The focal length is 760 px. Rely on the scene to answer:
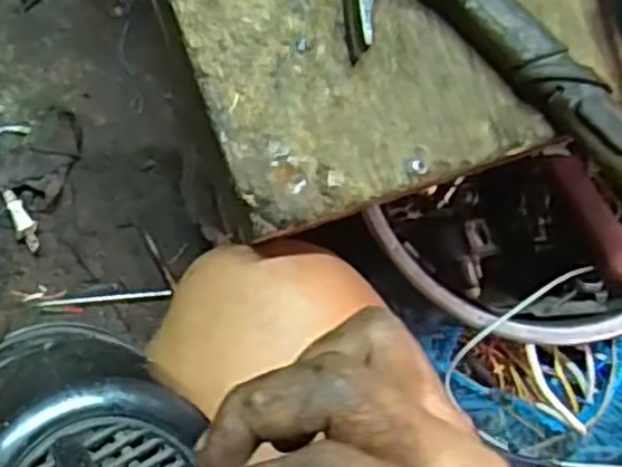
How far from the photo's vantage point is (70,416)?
0.216 meters

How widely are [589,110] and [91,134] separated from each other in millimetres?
424

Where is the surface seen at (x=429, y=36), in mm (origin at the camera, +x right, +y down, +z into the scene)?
(51, -90, 364)

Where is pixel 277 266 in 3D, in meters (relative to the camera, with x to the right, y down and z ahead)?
(-0.018, 0.016, 0.361)

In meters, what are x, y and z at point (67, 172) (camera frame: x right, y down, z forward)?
(-0.210, -0.053, 0.625)

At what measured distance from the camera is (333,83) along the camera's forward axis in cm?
35.0

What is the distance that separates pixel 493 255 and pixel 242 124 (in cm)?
36.1

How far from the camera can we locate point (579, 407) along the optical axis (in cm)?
65.2

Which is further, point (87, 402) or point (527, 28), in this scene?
point (527, 28)

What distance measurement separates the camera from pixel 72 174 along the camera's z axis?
0.628m

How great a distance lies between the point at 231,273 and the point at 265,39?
0.108 meters

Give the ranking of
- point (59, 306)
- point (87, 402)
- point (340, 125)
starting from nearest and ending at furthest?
point (87, 402)
point (340, 125)
point (59, 306)

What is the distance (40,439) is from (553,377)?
51.5cm

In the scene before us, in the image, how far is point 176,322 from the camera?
1.209ft

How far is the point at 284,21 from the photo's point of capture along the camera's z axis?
34.6cm

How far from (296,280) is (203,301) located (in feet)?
0.150

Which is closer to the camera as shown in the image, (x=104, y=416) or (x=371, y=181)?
(x=104, y=416)

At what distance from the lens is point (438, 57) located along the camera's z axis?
36.5cm

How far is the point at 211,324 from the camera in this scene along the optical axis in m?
0.355

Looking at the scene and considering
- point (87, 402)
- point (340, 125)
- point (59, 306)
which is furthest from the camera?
point (59, 306)

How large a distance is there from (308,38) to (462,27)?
2.66 inches

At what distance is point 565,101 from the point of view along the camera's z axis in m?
0.356

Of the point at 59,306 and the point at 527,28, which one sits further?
the point at 59,306
